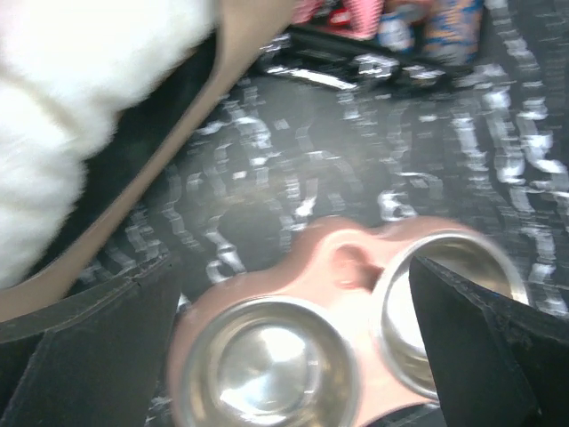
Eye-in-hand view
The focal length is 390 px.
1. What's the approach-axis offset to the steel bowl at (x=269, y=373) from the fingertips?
In the pointing direction, the distance still to close between the jaws and the steel bowl at (x=269, y=373) is 25 mm.
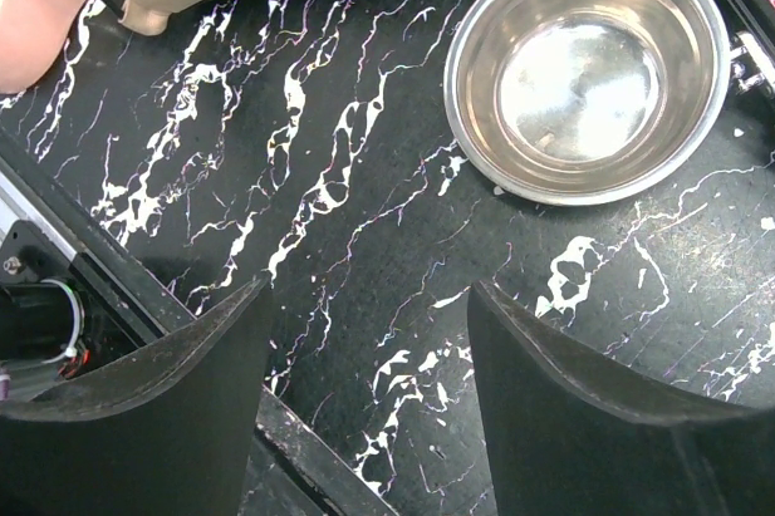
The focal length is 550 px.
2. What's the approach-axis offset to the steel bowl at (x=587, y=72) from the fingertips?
In the pointing direction, the distance still to close between the jaws and the steel bowl is 178 mm.
